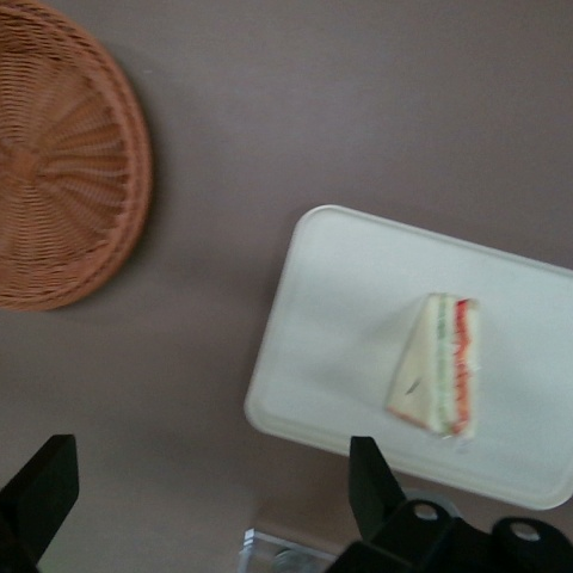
the round reddish-brown basket at (11, 143) distance from viewpoint: 19.0 in.
the round reddish-brown basket at (11, 143) above/below tool axis (wrist cam): 6.0 in up.
gripper lateral delta to the round reddish-brown basket at (11, 143): 9.3 in to the left.
